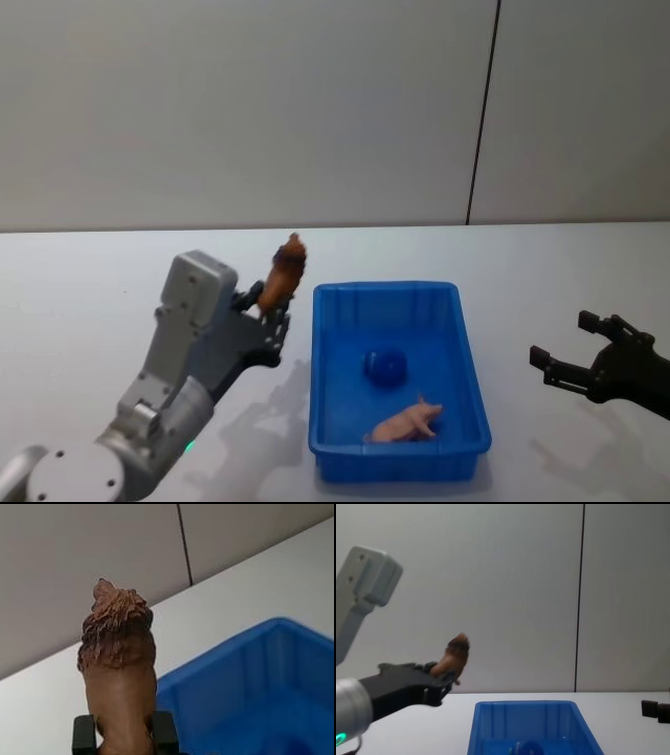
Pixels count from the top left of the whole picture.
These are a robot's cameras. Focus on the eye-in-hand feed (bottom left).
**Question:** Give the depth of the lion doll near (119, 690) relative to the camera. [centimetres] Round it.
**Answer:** Depth: 18 centimetres.

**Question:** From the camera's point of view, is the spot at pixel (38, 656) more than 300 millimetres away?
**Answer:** yes

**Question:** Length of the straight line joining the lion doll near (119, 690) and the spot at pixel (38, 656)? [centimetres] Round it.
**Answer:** 38 centimetres

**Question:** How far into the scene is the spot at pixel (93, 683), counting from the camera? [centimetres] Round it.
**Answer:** Around 18 centimetres.

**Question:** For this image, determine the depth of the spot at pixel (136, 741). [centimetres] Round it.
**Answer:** It's 17 centimetres away.

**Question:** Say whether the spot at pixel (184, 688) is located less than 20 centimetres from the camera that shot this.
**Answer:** no

